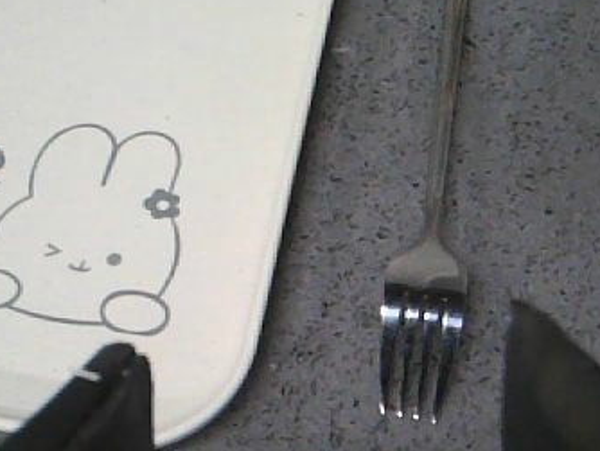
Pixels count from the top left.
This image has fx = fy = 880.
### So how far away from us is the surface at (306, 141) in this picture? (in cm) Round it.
30 centimetres

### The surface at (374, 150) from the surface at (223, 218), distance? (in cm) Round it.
6 centimetres

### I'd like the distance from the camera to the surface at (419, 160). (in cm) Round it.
30 centimetres

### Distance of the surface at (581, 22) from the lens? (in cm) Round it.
33 centimetres

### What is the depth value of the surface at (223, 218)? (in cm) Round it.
28 centimetres

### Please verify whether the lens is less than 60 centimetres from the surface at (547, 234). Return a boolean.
True

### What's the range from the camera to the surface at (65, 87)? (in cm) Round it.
31 centimetres

